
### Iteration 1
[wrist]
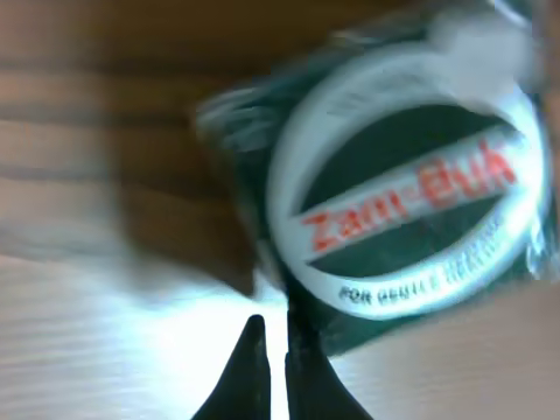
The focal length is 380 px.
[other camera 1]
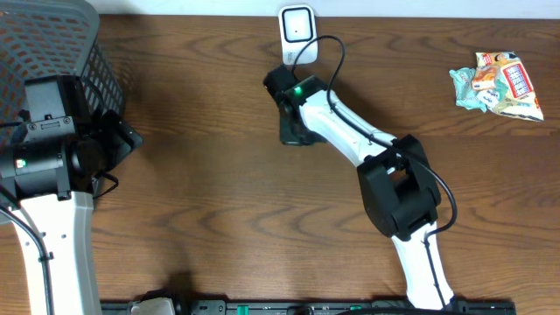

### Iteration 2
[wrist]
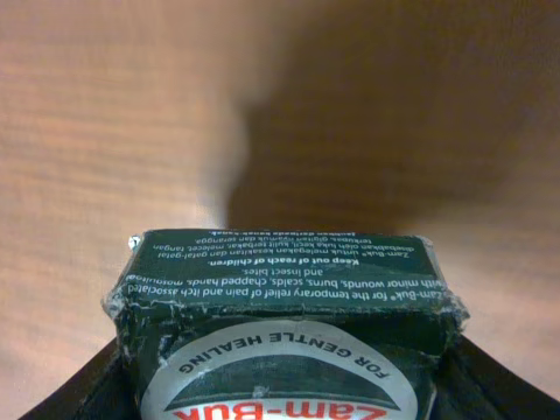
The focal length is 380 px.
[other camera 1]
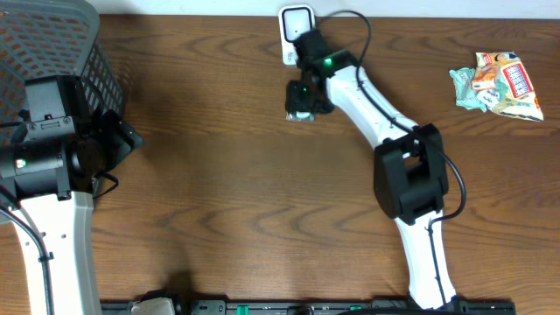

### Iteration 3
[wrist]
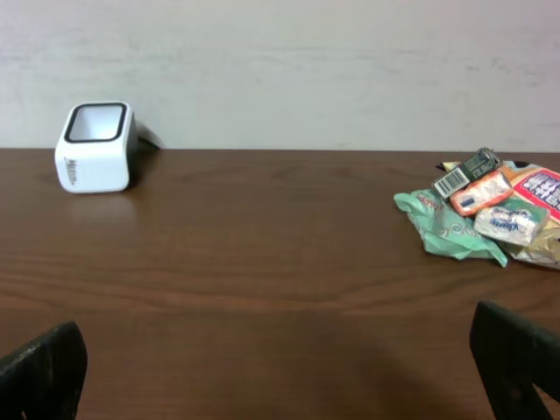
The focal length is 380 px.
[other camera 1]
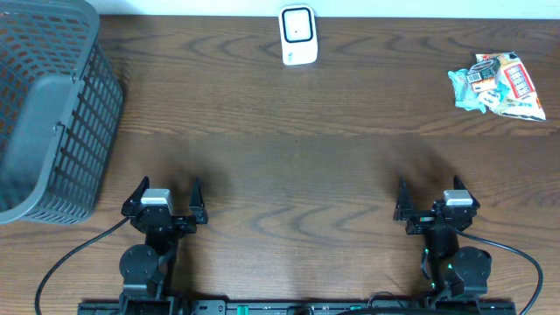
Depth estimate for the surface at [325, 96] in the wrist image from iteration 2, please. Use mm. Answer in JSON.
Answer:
{"value_mm": 116}
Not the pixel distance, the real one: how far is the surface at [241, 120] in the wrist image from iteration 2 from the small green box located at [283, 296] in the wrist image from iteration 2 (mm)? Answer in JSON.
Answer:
{"value_mm": 73}
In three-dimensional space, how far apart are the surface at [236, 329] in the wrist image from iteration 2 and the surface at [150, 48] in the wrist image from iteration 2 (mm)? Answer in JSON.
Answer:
{"value_mm": 99}
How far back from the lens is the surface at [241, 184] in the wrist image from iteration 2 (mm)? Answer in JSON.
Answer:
{"value_mm": 126}
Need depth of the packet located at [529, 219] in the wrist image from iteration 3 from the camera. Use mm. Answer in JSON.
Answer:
{"value_mm": 355}
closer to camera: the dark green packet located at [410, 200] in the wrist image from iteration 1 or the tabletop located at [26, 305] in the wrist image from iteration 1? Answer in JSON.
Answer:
{"value": "dark green packet"}
